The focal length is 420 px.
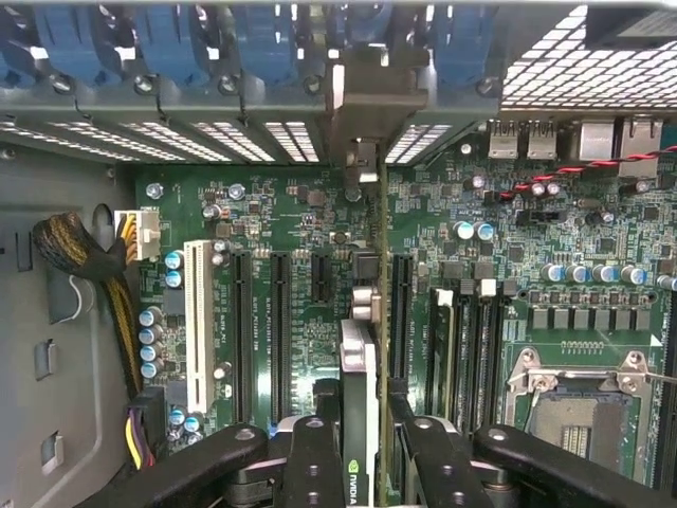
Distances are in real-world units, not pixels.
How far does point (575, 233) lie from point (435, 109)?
0.488 ft

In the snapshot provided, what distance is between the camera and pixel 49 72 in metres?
0.099

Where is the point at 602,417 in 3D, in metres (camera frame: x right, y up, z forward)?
(0.141, -0.084, 0.220)

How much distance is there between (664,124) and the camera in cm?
18.4

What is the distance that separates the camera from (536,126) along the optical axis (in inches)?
7.47

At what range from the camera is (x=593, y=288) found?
0.214m

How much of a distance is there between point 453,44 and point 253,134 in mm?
71

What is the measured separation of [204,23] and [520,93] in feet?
0.377

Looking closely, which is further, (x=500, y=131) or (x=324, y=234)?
(x=324, y=234)

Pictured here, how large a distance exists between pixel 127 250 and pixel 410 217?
13.5 cm

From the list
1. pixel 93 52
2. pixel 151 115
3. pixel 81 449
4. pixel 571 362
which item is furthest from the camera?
pixel 571 362

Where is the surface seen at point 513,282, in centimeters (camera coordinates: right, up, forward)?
(8.4, -1.1, 19.9)

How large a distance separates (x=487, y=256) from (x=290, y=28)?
0.526 ft

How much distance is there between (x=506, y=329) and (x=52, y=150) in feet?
0.720

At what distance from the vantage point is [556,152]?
0.199m

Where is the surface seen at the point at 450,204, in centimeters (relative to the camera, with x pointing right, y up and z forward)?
(5.7, 2.8, 21.2)

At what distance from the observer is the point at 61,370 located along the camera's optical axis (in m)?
0.171

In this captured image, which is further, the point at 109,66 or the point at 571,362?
the point at 571,362

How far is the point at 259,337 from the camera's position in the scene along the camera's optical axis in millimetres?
219

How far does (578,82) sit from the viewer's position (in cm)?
13.9

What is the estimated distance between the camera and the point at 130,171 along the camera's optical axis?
217 mm

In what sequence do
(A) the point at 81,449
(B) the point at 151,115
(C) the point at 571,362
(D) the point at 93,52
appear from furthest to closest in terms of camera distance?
1. (C) the point at 571,362
2. (A) the point at 81,449
3. (B) the point at 151,115
4. (D) the point at 93,52
